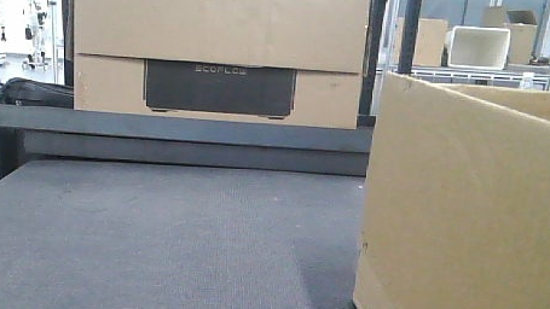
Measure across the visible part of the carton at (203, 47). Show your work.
Real size ~ 52.0 cm
Edges: (77, 39), (362, 58)
Apparent size = sqrt((362 - 77)**2 + (58 - 39)**2) = 286 px
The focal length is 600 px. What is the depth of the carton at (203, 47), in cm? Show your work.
Depth = focal length * real size / apparent size = 600 * 52.0 / 286 = 109.1 cm
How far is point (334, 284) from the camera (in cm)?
59.5
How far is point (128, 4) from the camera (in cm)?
106.8
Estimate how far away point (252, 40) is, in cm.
108.3
